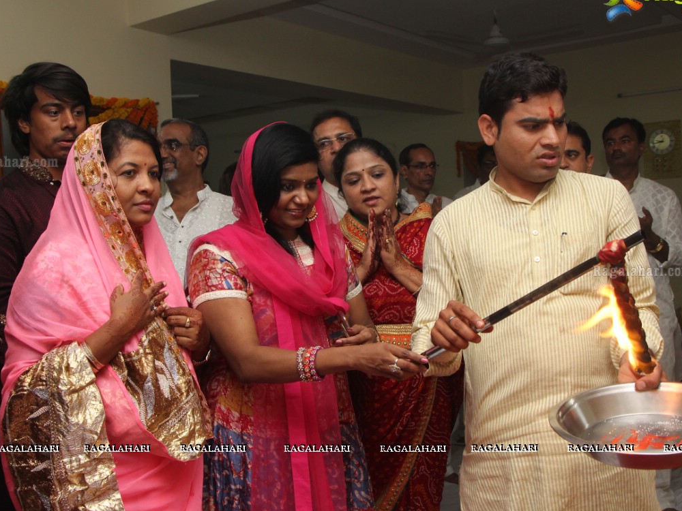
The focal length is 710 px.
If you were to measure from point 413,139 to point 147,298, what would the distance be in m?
9.62

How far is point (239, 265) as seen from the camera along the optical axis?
2.28 m

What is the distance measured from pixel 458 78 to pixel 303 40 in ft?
11.1

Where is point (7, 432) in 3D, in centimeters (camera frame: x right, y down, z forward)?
(-89, 47, 193)

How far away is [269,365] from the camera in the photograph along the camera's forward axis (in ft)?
6.90

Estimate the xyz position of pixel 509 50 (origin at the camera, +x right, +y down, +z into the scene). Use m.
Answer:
(2.23, -2.72, 9.41)

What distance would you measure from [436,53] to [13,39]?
228 inches

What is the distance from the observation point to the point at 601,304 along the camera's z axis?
1985 mm

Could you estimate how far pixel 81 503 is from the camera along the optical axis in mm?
1899

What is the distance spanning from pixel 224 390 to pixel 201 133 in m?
2.29

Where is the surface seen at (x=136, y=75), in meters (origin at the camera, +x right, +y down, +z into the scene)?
(-1.74, -1.54, 6.13)

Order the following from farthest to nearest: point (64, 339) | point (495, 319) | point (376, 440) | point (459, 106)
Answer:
1. point (459, 106)
2. point (376, 440)
3. point (64, 339)
4. point (495, 319)

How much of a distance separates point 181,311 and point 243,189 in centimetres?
45

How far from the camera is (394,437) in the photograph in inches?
114

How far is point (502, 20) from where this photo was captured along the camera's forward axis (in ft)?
26.0

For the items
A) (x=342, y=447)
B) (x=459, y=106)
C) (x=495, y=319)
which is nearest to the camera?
(x=495, y=319)

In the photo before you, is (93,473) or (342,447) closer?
(93,473)

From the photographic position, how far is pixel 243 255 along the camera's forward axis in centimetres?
226

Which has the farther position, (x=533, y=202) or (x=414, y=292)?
(x=414, y=292)

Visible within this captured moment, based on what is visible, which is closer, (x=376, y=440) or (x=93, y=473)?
(x=93, y=473)

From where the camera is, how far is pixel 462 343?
1773 mm

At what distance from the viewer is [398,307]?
296cm

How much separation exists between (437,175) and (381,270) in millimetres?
8013
